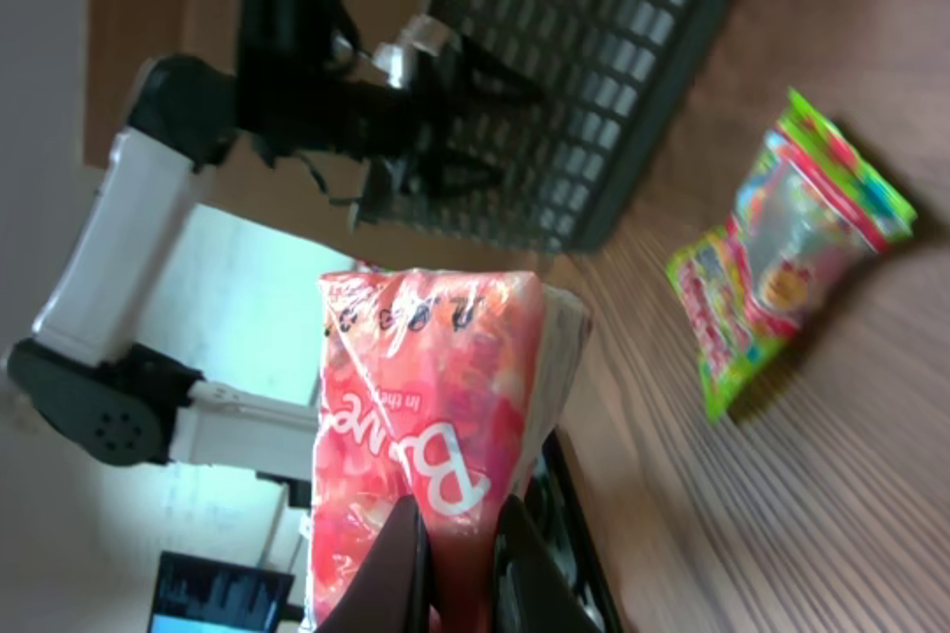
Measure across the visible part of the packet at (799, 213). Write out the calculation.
Physical size ~ 14.1 cm
Edge pixels: (690, 319), (858, 156)
Apparent size = sqrt((858 - 690)**2 + (319 - 156)**2) = 234 px
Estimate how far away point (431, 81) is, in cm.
41.3
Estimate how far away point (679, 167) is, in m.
0.54
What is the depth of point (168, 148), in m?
0.40
